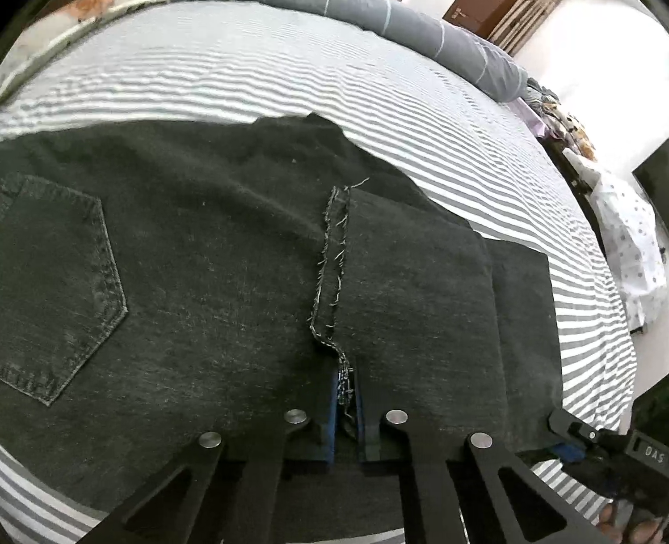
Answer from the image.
1. which of the frayed hem near (331,265) and the striped bed sheet near (297,86) does the camera see from farther away
the striped bed sheet
2. Which is the closer of the two, pixel (471,362) or pixel (234,376)?
pixel (234,376)
3. Is the distance from the camera to pixel (489,122) greater than the distance to pixel (274,255)? Return a boolean.
true
4. Please identify which of pixel (390,194) and pixel (304,287) is nearest the camera.
pixel (304,287)
5. For this image, determine the depth of pixel (184,125).
14.1 cm
